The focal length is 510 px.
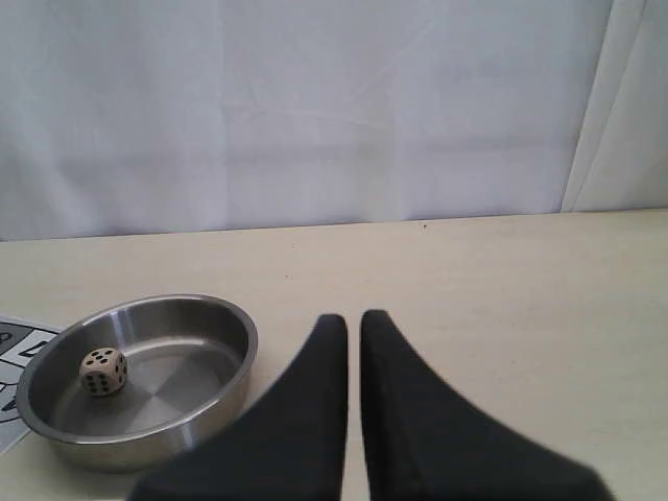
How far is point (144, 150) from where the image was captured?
692mm

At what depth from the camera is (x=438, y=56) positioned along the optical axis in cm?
65.0

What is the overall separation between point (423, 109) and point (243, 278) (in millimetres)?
319

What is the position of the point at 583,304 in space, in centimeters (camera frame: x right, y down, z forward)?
(25.7, 7.6, 53.2)

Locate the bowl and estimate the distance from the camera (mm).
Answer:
(136,444), 339 mm

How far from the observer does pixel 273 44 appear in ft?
2.094

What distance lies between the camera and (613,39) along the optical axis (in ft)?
2.086

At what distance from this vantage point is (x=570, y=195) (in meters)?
0.731

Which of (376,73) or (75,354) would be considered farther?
(376,73)

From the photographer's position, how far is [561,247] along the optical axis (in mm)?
648

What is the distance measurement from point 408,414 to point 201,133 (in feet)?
2.156

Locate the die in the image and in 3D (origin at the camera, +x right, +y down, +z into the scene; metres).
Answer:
(104,373), at (-0.186, 0.117, 0.424)

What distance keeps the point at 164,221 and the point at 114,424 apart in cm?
37.6

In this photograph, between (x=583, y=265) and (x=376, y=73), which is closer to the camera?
(x=583, y=265)

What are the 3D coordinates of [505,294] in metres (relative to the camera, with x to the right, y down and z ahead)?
(0.185, 0.070, 0.554)

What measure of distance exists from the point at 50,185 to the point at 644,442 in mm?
727

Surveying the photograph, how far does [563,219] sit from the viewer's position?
28.63 inches

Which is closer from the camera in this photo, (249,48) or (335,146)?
(249,48)

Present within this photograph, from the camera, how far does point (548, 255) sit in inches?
24.86
